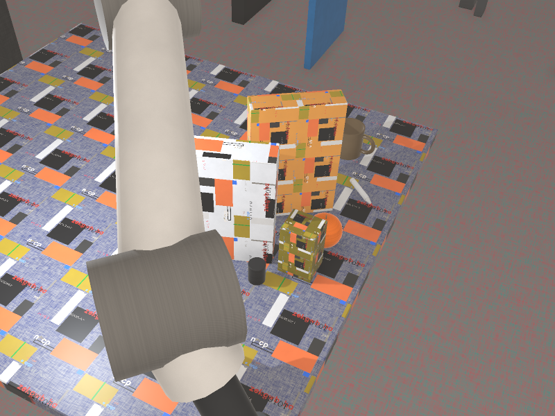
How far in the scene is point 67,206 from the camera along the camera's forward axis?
4.476 ft

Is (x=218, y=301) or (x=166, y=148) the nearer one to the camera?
(x=218, y=301)

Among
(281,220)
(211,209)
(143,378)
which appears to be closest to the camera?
(143,378)

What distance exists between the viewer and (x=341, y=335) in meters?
1.985

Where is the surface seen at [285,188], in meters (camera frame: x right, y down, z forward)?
(0.017, -0.042, 1.313)

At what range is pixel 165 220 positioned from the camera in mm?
475

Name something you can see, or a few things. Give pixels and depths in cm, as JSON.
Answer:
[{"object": "cylinder", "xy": [257, 271], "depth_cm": 119.1}, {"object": "marker", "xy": [360, 191], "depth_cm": 142.3}, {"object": "box", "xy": [302, 144], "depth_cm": 123.3}, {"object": "mug", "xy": [354, 141], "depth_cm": 148.1}]

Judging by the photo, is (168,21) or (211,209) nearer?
(168,21)

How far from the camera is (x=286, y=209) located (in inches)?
53.51

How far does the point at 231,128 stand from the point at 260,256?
1.554ft

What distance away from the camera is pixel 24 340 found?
43.74 inches

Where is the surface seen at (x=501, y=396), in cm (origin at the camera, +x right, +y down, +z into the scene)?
(69.2, 58.1, 185.0)

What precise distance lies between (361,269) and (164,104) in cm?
80.6

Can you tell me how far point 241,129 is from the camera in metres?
1.596

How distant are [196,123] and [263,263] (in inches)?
22.01

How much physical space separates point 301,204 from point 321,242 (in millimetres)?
176

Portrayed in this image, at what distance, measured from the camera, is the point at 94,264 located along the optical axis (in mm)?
447

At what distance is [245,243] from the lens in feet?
4.027
